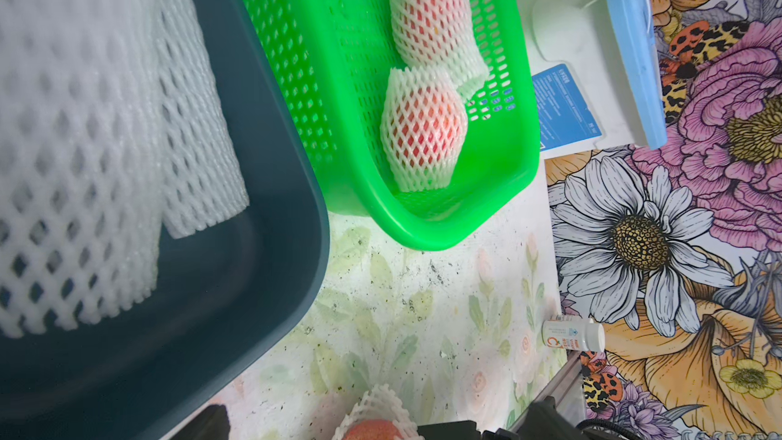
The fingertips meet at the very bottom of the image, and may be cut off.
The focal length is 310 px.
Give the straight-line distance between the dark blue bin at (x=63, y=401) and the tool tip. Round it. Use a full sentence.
From the fingertips, the distance to the dark blue bin at (x=63, y=401) comes to 14 cm.
